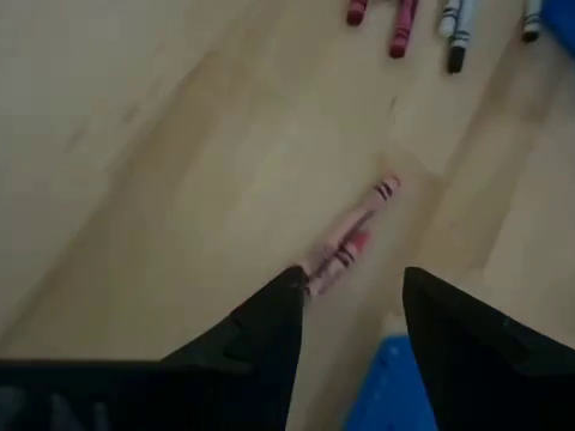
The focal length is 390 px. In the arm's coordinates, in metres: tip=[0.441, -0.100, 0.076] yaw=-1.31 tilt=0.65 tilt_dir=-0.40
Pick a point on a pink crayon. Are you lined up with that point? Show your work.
Pink crayon: pixel (405, 19)
Spot straight below the gripper: (275, 283)
Error right in the image ≈ 0.065 m
Error up in the image ≈ 0.140 m
Image right, in the arm's axes = (cos(yaw), sin(yaw)) = (cos(-1.31), sin(-1.31)) = (0.258, -0.966)
Image up, in the arm's axes = (-sin(yaw), cos(yaw)) = (0.966, 0.258)
Move = error right × image right + error up × image up = 0.065 × (0.258, -0.966) + 0.140 × (0.966, 0.258) = (0.152, -0.027) m
Target = tip + move = (0.441, -0.100) + (0.152, -0.027) = (0.593, -0.127) m
Length of the move = √(0.152² + (-0.027)²) = 0.154 m
Lined up (within 0.02 m)? 0.154 ≥ 0.02, so no
